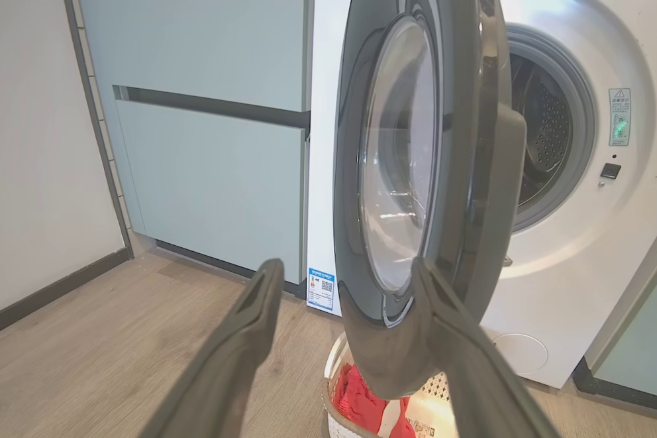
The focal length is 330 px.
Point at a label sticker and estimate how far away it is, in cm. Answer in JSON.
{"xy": [619, 95], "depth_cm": 43.5}
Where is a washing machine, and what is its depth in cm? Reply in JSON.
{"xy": [628, 68], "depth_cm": 41.7}
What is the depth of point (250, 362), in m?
0.080
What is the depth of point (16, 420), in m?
0.535
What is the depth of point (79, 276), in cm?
85.2
